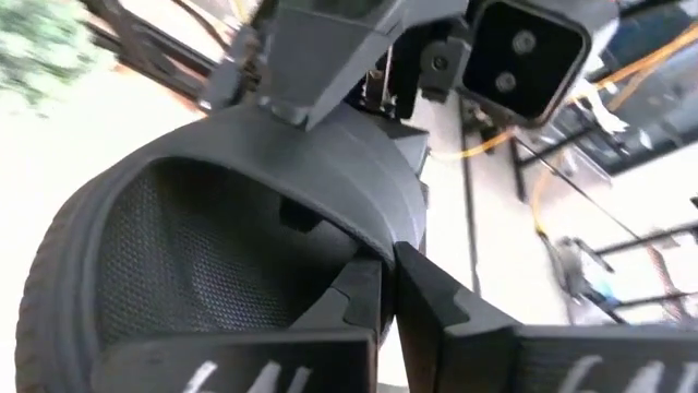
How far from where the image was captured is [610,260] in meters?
3.302

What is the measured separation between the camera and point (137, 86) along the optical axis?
0.465m

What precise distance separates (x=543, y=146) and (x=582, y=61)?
138.74 inches

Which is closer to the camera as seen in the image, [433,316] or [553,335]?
[553,335]

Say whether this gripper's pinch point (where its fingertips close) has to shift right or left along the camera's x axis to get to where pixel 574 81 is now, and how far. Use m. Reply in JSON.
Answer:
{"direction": "right", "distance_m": 0.087}

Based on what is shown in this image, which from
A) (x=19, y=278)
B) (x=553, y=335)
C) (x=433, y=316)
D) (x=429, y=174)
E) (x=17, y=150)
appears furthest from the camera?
(x=429, y=174)

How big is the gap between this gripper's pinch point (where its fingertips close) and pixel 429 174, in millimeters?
2295

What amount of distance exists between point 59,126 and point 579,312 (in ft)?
10.853

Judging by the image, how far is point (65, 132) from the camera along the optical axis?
0.391 m

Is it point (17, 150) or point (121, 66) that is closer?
point (17, 150)

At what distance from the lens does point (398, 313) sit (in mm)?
91

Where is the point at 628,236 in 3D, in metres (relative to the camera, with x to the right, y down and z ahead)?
(3.003, 0.434, 3.870)

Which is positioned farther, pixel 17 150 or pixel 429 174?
pixel 429 174

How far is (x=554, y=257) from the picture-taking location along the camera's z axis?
2.944 m

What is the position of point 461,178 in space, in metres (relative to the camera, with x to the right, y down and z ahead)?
(0.769, -0.133, 2.573)

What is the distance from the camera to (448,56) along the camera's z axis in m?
0.129

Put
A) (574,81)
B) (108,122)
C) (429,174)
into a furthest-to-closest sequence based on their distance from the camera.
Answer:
(429,174) > (108,122) > (574,81)

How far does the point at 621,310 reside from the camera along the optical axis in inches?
112.07

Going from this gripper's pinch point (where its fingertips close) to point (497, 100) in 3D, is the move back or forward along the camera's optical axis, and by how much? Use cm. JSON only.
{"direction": "forward", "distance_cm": 6.5}

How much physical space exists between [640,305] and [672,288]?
338 millimetres

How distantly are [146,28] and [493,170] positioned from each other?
2.838m

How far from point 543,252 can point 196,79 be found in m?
2.989

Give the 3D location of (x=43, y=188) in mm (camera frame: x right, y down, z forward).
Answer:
(-317, -9, 356)

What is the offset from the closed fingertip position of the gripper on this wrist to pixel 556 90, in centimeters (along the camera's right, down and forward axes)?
(8.2, -6.7, 5.3)

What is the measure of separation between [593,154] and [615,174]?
339 mm

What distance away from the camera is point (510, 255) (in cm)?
254.5

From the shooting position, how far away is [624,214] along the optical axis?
13.596 feet
